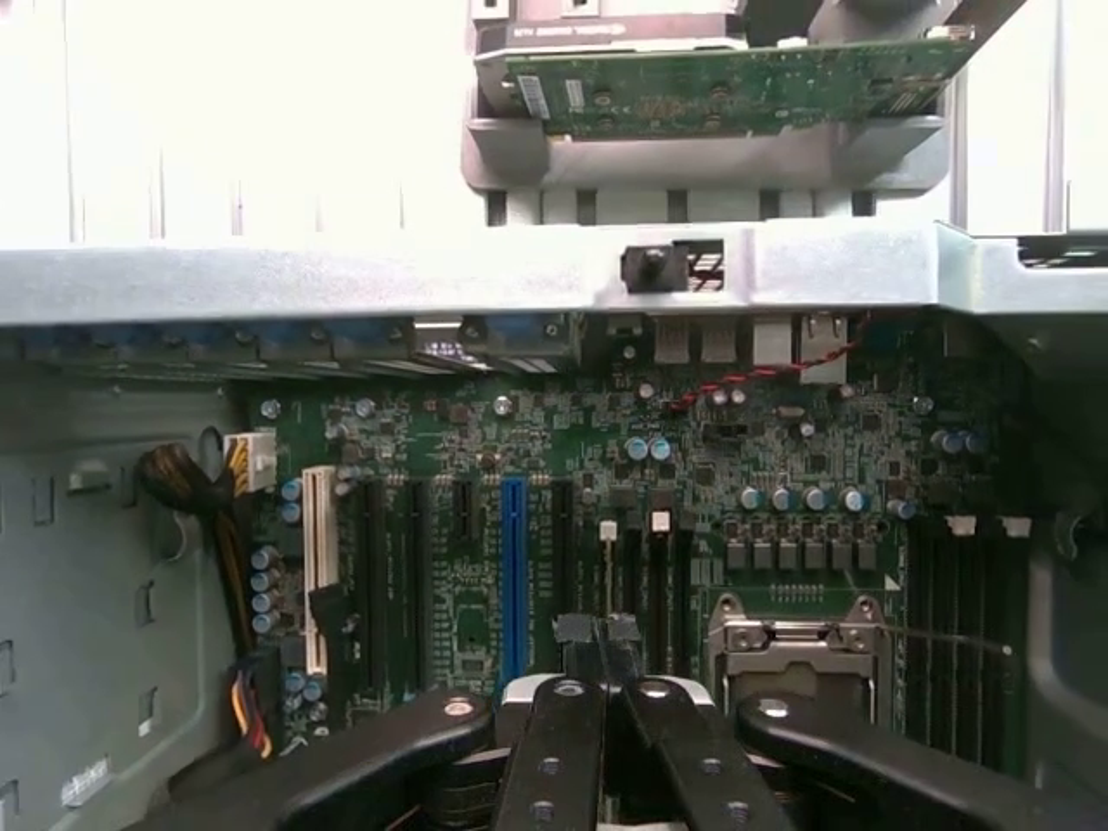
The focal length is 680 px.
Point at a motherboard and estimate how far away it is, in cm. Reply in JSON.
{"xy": [821, 506], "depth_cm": 27.4}
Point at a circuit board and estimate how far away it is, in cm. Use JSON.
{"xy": [705, 90], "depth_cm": 24.3}
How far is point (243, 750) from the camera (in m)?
0.245
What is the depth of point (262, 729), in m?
0.261
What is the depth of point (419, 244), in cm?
13.6
